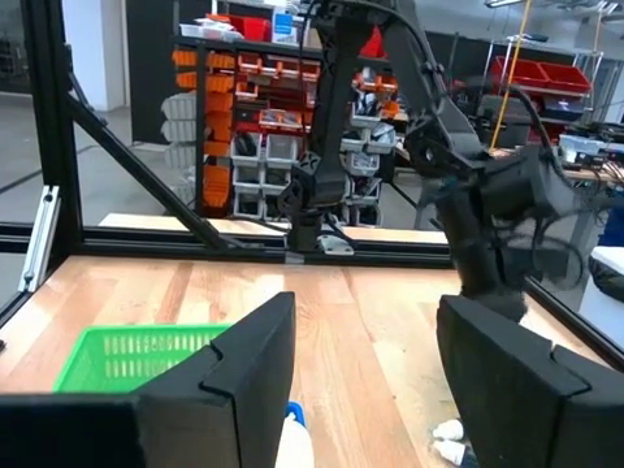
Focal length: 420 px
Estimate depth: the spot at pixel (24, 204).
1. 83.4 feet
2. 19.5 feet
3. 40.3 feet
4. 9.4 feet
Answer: 4.
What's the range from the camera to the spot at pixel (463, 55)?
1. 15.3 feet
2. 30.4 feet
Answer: 1.
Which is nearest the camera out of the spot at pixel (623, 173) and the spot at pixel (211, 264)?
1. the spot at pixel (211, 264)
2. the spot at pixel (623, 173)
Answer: 1.
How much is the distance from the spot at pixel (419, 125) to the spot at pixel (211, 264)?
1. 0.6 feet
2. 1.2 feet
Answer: 2.
